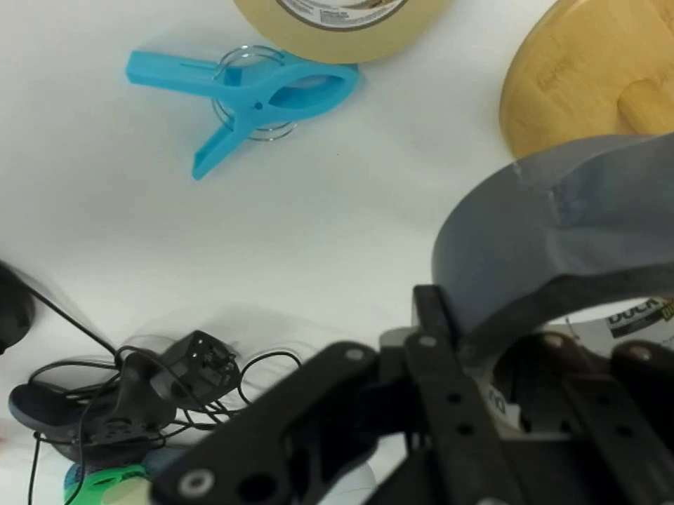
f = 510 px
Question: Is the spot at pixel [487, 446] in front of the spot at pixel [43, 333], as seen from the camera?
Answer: Yes

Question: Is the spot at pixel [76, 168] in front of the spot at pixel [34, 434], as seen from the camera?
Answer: Yes

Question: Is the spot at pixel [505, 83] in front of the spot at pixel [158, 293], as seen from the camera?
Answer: Yes

